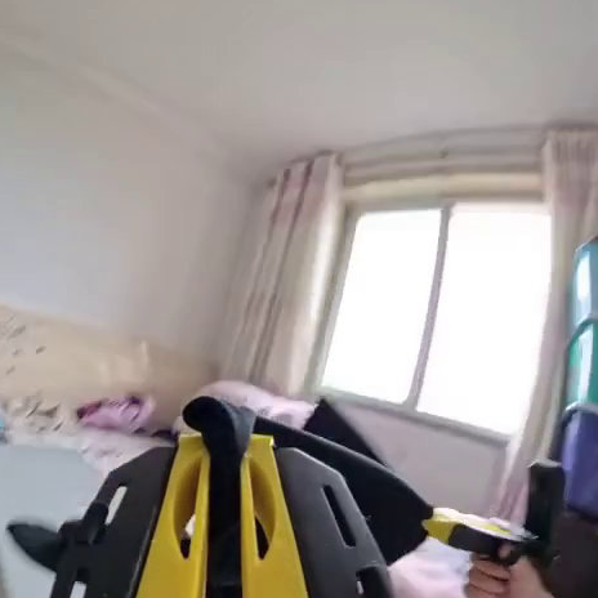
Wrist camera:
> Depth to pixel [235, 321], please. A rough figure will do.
3.2 metres
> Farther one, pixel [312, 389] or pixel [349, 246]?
Pixel [349, 246]
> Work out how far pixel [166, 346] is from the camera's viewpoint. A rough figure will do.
2.9 metres
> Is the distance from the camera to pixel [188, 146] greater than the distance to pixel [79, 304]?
Yes
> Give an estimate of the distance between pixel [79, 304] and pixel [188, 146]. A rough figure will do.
1.8 metres
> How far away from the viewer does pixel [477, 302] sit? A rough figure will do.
2.4 metres
